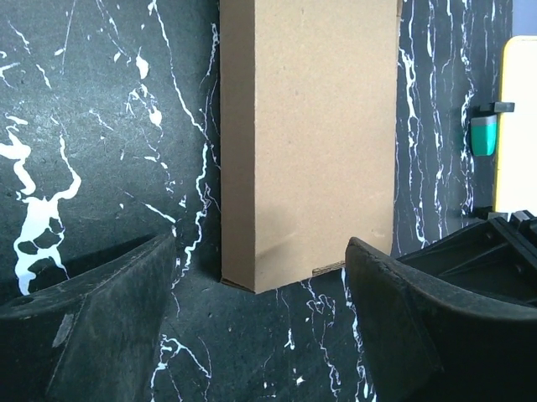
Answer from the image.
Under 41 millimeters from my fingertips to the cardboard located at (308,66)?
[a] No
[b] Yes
[a]
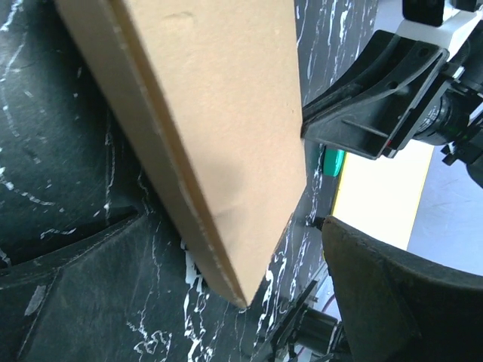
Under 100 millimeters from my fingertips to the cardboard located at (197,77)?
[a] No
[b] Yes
[b]
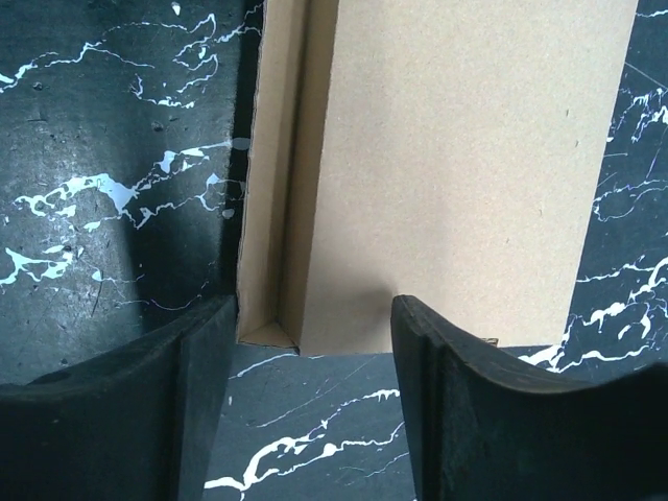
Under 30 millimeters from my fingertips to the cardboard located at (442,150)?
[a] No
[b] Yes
[a]
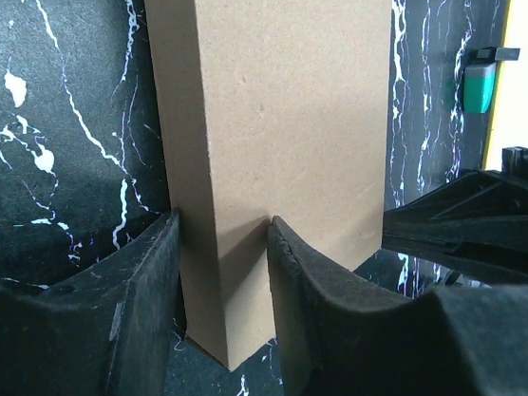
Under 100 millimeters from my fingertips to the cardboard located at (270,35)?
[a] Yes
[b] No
[a]
